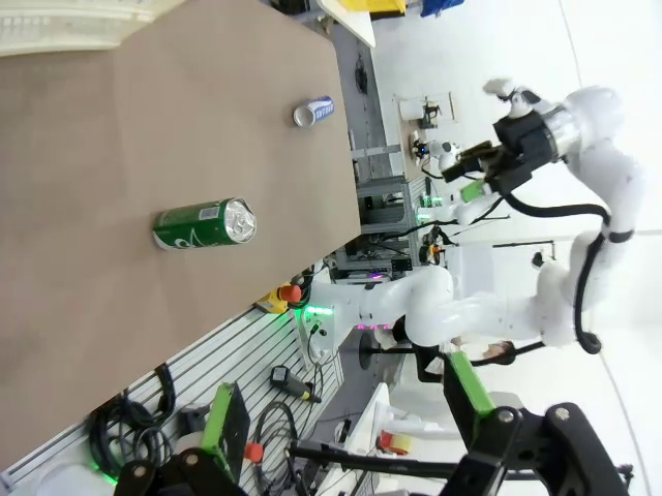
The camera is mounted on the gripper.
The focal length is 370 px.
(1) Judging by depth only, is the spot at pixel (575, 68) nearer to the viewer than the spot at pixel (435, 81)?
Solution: Yep.
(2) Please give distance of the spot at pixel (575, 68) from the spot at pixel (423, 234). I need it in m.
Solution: 2.80 meters.
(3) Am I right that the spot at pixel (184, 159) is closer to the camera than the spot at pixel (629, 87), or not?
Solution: Yep.
